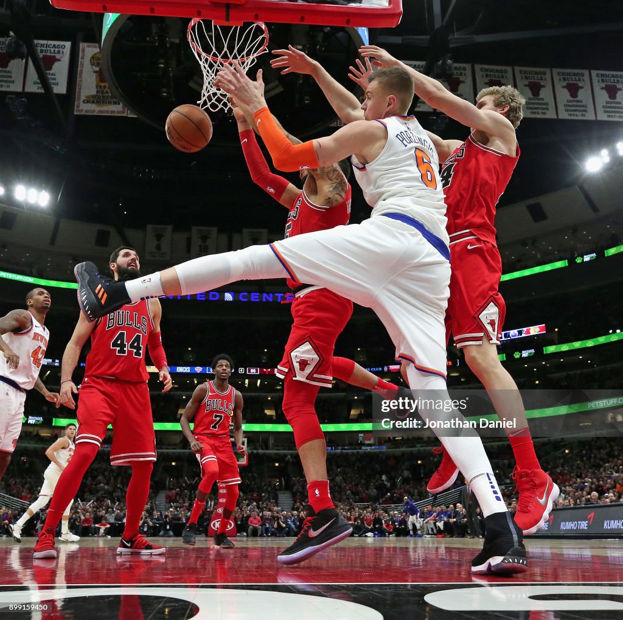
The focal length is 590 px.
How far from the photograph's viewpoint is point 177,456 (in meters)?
37.7

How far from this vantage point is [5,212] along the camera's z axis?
101ft

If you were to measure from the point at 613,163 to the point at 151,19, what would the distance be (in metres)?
23.6

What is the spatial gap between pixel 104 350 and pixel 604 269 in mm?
29468

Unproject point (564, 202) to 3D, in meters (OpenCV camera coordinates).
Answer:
(13.07, -5.57, 30.69)

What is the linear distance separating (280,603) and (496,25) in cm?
2052

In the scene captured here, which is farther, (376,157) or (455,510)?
(455,510)

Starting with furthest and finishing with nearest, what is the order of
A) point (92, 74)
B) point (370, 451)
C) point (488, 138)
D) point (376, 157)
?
point (370, 451) > point (92, 74) > point (488, 138) > point (376, 157)

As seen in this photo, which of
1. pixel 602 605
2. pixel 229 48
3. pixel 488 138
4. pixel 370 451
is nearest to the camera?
pixel 602 605

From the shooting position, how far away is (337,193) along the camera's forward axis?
13.7ft

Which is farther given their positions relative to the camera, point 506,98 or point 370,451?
point 370,451

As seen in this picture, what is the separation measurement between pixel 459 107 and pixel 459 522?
1697cm

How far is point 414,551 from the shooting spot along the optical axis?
556cm

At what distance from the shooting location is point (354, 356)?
38.0m

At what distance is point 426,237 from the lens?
118 inches

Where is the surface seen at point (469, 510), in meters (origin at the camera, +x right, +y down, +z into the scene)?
(3.43, 4.34, 12.86)

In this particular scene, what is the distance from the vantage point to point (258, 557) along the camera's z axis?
458 cm

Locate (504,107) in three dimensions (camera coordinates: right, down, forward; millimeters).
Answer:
(1333, -1403, 4109)

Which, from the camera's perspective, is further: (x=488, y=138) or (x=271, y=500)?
(x=271, y=500)

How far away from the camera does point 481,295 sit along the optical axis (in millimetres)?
3547

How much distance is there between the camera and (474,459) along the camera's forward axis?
8.95 feet

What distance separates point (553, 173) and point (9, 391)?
1101 inches

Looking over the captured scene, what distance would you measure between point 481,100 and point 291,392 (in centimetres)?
247
